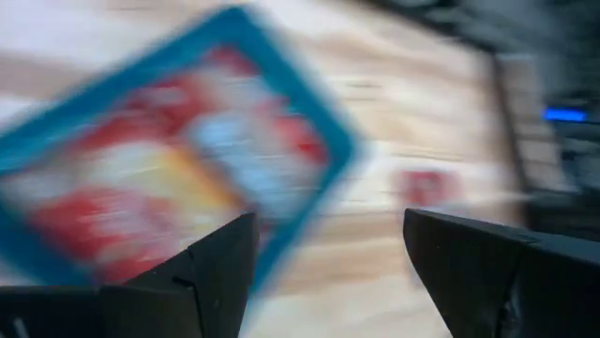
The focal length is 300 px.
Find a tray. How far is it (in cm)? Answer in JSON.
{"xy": [322, 127], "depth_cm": 31.3}
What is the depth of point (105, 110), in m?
0.25
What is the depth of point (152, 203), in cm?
25.6
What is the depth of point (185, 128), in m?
0.28
